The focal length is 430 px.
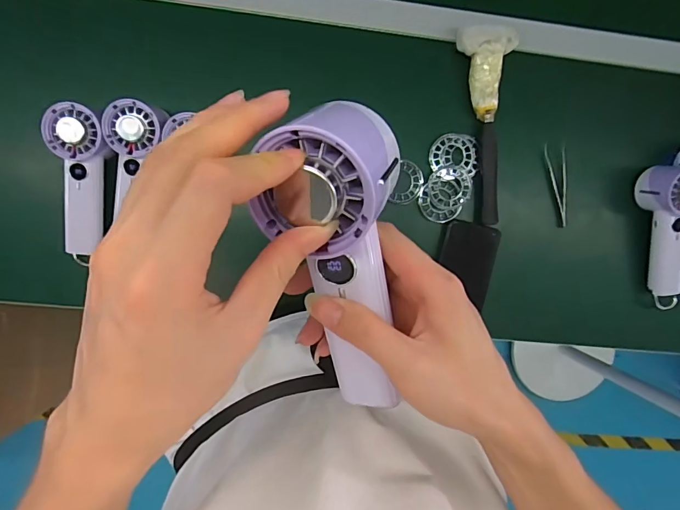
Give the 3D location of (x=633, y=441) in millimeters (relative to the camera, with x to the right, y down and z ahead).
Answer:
(1061, 675, 1553)

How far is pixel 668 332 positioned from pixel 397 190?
44.9 centimetres

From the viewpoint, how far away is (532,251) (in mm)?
596

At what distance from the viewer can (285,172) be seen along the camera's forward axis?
6.62 inches

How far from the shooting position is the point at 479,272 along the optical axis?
594 millimetres

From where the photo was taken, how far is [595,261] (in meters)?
0.602

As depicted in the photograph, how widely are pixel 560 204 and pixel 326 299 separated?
0.493m

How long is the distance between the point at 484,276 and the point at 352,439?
1.269 ft

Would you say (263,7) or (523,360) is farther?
(523,360)

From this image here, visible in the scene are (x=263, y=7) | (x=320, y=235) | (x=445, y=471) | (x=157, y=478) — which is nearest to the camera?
(x=320, y=235)

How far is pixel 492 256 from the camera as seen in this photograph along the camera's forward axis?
595 mm

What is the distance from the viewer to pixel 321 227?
191 mm

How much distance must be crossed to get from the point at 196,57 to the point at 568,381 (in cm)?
142.9

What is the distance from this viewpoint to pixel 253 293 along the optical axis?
18.1 cm

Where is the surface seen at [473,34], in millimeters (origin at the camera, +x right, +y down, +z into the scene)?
(168, -278, 541)

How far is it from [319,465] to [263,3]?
77.0 cm

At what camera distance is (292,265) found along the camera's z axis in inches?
7.48

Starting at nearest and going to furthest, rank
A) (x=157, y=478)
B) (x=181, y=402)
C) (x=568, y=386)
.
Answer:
(x=181, y=402)
(x=157, y=478)
(x=568, y=386)

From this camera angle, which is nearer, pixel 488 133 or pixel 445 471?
pixel 445 471

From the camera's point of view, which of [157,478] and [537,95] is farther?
[537,95]

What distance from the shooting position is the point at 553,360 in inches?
56.16

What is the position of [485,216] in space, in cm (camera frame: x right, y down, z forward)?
(19.6, -5.2, 58.1)

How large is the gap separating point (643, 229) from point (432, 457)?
1.700ft
